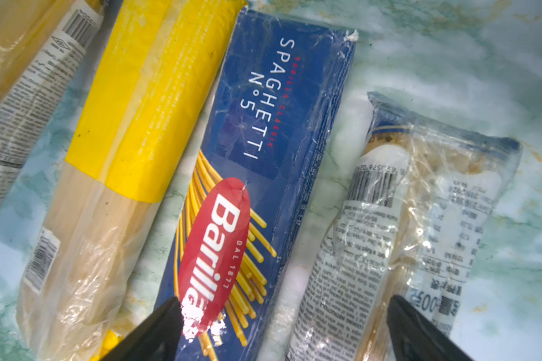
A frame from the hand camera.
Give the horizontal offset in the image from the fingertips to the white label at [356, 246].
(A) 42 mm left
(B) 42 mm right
B
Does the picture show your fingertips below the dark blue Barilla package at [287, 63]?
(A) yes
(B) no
A
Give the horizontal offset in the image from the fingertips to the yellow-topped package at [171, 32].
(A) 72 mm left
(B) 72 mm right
A
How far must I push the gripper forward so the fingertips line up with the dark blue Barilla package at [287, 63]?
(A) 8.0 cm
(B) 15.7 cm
A
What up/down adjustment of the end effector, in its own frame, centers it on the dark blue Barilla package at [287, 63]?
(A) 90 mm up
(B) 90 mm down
A
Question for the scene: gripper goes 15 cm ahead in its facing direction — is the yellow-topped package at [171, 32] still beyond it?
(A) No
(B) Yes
A
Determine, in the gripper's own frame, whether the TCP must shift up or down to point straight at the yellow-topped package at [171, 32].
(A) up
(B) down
A
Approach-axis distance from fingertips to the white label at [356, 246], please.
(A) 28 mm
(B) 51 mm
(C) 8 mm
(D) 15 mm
A
